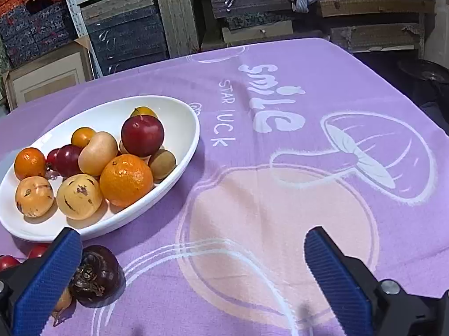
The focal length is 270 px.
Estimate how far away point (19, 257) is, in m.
0.224
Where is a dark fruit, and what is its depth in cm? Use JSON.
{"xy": [143, 132], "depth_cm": 24.0}
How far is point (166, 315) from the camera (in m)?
0.160
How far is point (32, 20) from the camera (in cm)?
126.5
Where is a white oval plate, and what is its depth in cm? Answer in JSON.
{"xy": [178, 117], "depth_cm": 32.5}
